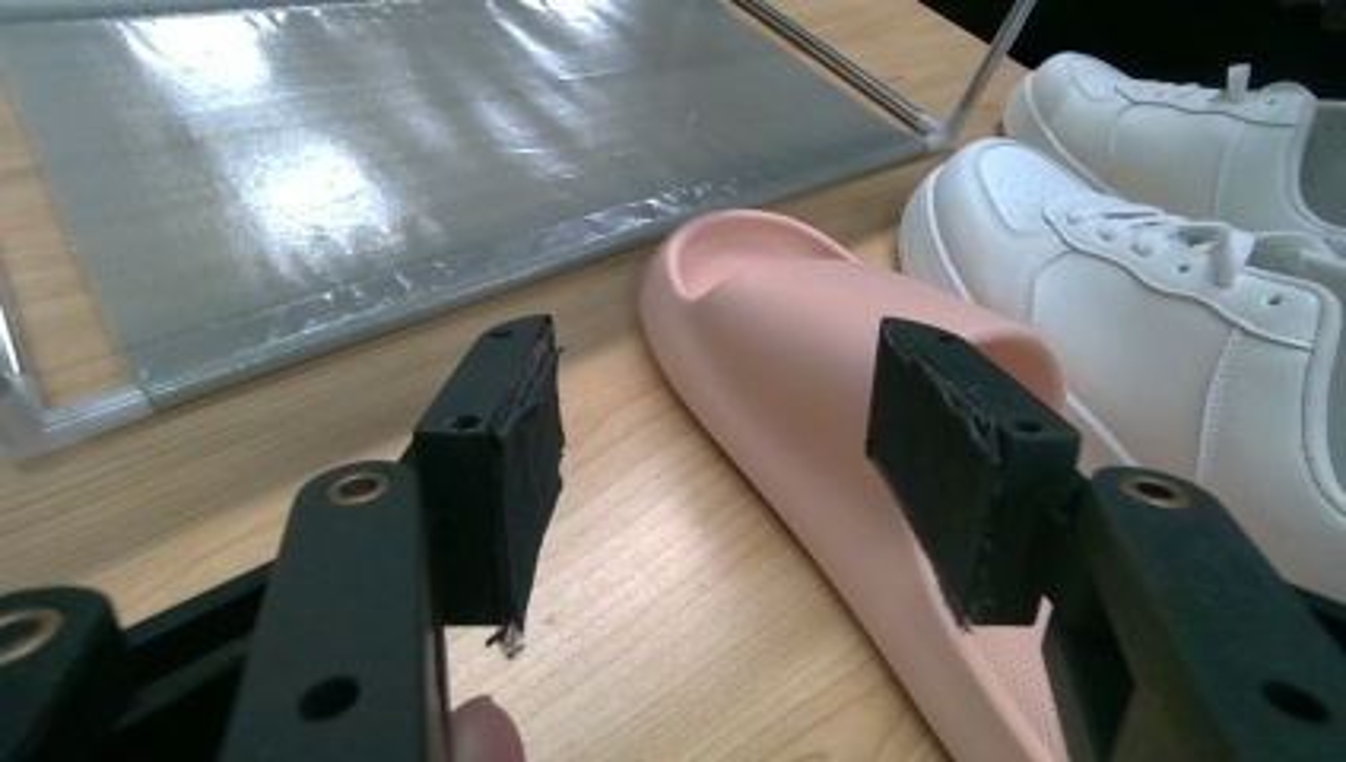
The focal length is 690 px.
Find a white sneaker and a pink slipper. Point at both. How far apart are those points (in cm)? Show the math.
White sneaker: at (1185, 309), depth ≈ 23.6 cm
Pink slipper: at (763, 306), depth ≈ 22.4 cm
Difference across the image ≈ 14.8 cm
Depth difference = 23.6 − 22.4 = 1.2 cm
Straight-line distance = √(difference across the image² + depth difference²) = √(14.8² + 1.2²) = 14.8 cm
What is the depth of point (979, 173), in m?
0.32
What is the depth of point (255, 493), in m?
0.20
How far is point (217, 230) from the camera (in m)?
0.27
